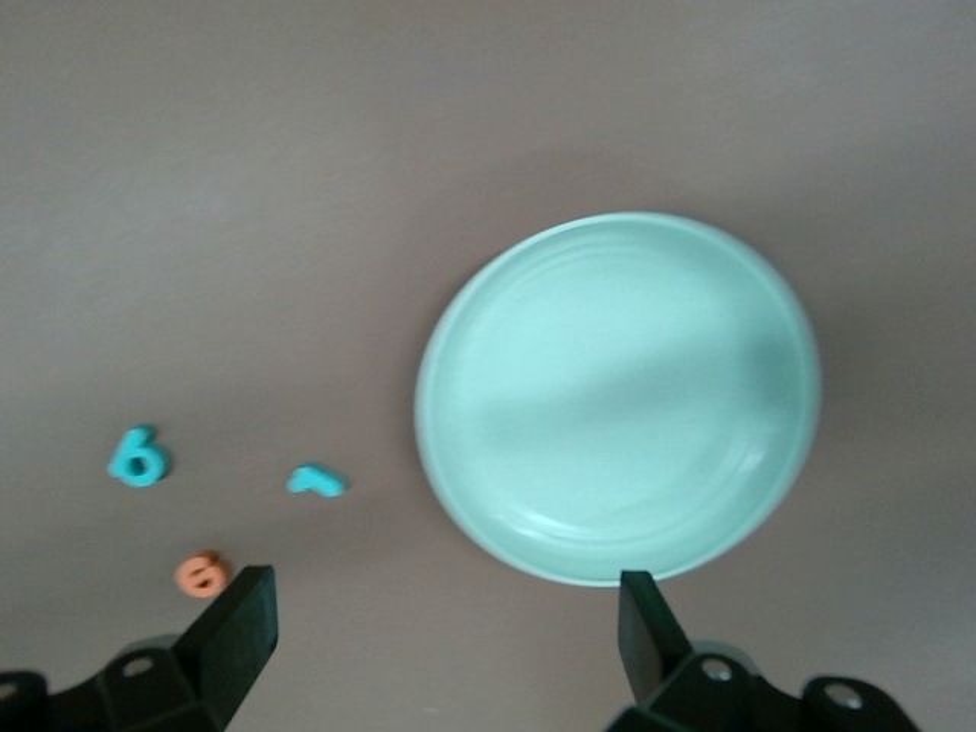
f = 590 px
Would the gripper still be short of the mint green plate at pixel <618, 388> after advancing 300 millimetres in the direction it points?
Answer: no
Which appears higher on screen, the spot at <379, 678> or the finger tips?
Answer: the finger tips
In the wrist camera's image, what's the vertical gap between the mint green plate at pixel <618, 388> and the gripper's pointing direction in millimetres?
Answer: up by 31 millimetres
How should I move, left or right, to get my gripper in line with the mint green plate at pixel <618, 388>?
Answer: right
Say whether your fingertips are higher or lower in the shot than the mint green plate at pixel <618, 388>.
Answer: lower
